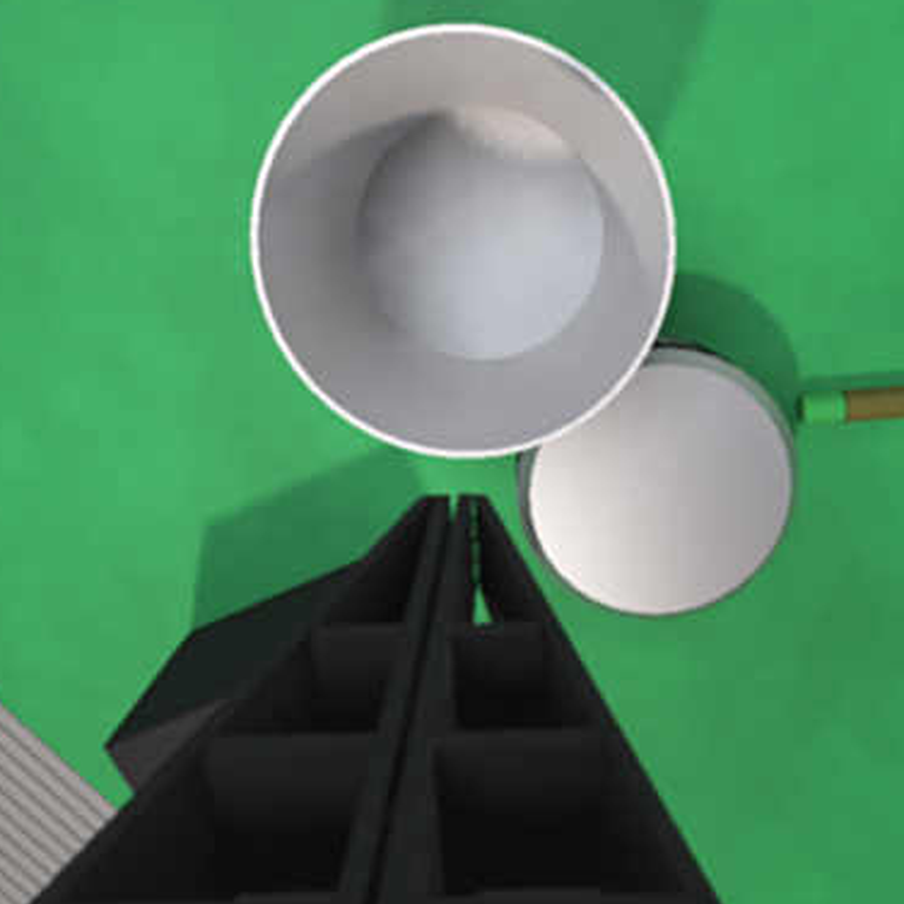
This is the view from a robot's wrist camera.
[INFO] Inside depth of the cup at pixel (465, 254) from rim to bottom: 99 mm
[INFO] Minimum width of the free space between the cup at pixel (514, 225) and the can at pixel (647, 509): 7 mm
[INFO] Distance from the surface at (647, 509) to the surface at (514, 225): 95 mm
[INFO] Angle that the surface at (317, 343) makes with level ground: 88 deg
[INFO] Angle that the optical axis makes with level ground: 74 deg
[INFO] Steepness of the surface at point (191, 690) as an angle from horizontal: 90 deg
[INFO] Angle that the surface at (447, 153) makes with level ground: 0 deg
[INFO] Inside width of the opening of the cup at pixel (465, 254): 82 mm
